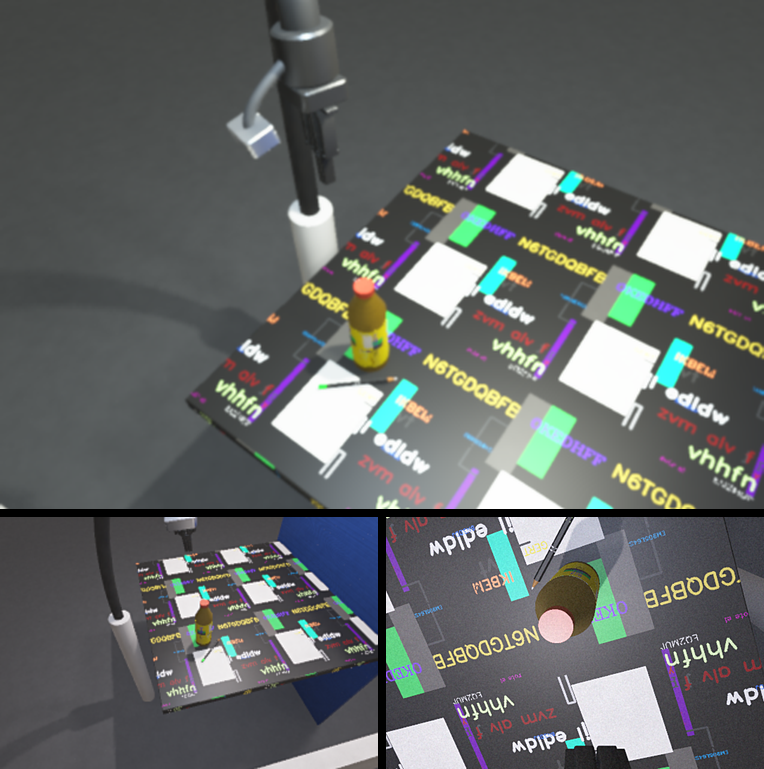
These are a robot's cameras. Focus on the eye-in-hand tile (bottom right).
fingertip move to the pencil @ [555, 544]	1.8 centimetres to the left / 2.6 centimetres up / 37.4 centimetres forward.
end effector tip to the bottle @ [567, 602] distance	21.4 centimetres.
